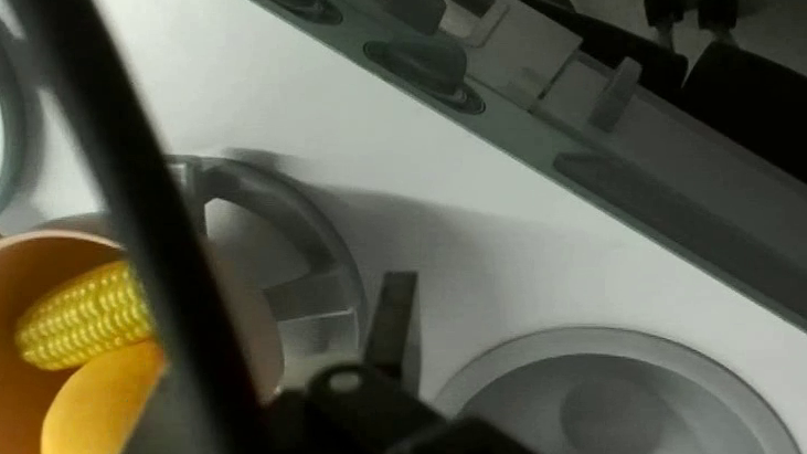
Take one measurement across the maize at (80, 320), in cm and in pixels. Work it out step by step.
Real span: about 2.9 cm
Endpoints: (67, 283), (93, 357)
Apparent span = sqrt((93 - 67)^2 + (357 - 283)^2) = 78 px
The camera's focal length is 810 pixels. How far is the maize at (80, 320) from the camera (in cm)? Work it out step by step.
Distance = focal length * real span / apparent span = 810 * 2.9 / 78 = 30.1 cm
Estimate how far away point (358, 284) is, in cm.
31.5
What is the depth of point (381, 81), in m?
0.30
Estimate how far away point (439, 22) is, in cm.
44.2
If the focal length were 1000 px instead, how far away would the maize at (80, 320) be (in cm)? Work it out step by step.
Distance = focal length * real span / apparent span = 1000 * 2.9 / 78 = 37.2 cm
